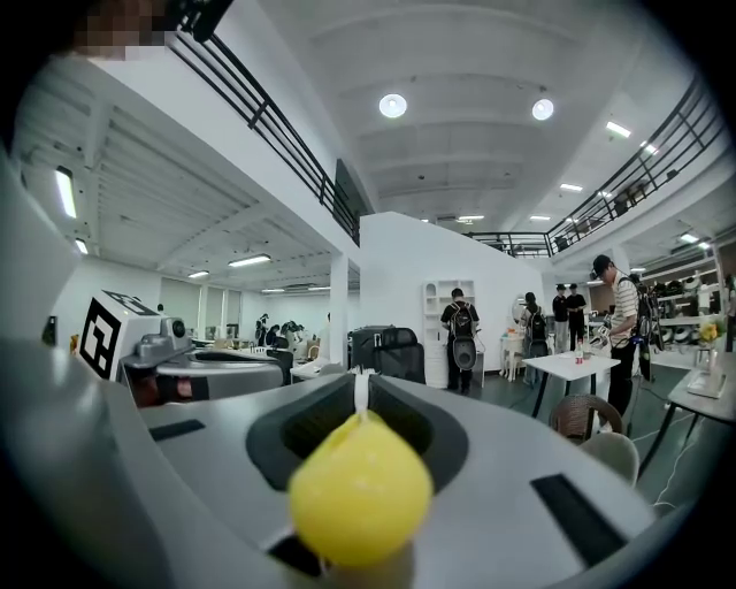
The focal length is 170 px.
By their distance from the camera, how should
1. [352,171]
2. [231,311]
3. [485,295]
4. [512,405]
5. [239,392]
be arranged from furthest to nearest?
[231,311] > [352,171] > [485,295] > [512,405] > [239,392]

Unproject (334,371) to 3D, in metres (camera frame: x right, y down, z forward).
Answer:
(-0.292, 0.724, 1.468)

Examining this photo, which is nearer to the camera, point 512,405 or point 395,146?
point 512,405

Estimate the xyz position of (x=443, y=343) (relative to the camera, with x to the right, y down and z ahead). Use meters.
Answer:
(1.254, 0.866, 2.647)

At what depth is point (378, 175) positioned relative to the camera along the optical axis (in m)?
5.039

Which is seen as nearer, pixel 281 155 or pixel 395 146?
pixel 281 155

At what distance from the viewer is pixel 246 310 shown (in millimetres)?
5886

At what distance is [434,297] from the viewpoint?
3.016 metres

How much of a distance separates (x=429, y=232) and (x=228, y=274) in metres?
5.699

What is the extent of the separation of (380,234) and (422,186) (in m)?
3.481

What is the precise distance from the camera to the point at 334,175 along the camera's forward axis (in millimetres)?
3288

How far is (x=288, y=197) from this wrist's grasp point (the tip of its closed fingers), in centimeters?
210.7

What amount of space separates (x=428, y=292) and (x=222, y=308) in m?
6.660

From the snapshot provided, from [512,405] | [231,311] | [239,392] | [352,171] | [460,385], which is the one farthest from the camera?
[231,311]

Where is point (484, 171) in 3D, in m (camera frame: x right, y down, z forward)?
(3.813, -3.829, 4.335)

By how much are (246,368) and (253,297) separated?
7.346 m

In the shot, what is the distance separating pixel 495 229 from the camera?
6182 millimetres

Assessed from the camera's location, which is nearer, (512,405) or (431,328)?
(512,405)

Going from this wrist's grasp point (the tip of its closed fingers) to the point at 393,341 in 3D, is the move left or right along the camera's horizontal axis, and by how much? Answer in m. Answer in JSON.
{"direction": "right", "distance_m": 0.232}

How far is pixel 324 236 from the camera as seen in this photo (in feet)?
8.053

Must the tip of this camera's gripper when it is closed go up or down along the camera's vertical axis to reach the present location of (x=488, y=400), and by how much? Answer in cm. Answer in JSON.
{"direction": "down", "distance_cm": 141.6}

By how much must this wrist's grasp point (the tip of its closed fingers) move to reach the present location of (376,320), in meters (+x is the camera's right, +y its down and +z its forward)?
(0.204, 0.534, 3.269)

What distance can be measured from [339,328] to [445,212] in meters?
6.658

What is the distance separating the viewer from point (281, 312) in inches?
229.26

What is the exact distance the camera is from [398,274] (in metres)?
3.387

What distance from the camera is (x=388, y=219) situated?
363.8 centimetres

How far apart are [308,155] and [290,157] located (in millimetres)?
432
